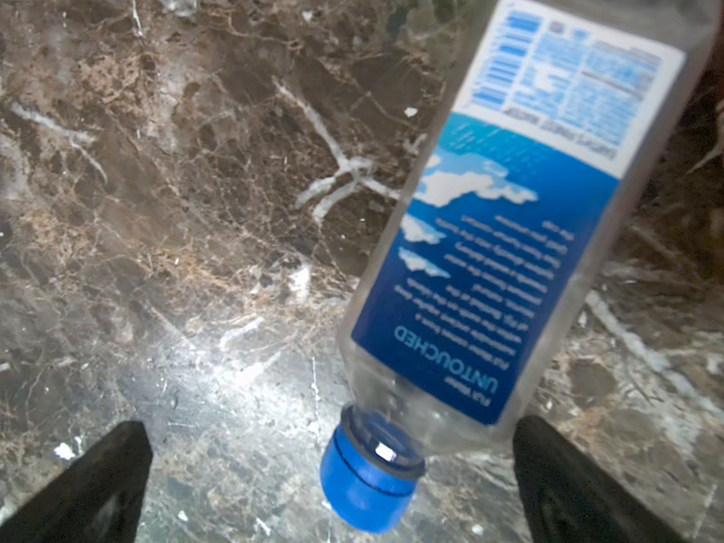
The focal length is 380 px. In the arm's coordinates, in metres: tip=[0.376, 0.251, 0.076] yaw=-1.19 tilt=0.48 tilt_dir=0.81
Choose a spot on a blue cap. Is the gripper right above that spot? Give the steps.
Blue cap: at (367, 488)
Spot straight below the gripper: (341, 397)
Error right in the picture ~ 0.009 m
Error up in the picture ~ -0.022 m
Picture right, in the arm's axes = (cos(yaw), sin(yaw)) = (cos(-1.19), sin(-1.19)) = (0.372, -0.928)
Picture up, in the arm's axes = (-sin(yaw), cos(yaw)) = (0.928, 0.372)
Move = error right * picture right + error up * picture up = 0.009 * (0.372, -0.928) + (-0.022) * (0.928, 0.372) = (-0.017, -0.017) m
Target = tip + move = (0.376, 0.251) + (-0.017, -0.017) = (0.359, 0.234) m
Distance to move = sqrt((-0.017)**2 + (-0.017)**2) = 0.024 m
Lined up (within 0.02 m)? 0.024 >= 0.02, so no
